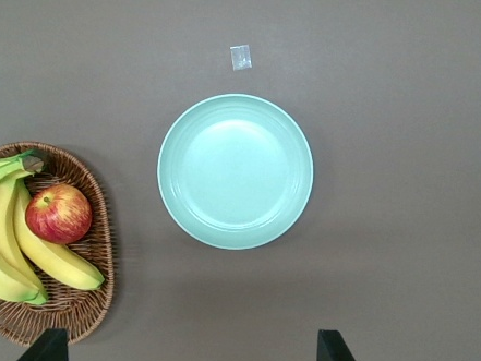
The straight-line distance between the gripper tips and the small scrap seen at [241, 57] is 17 in.
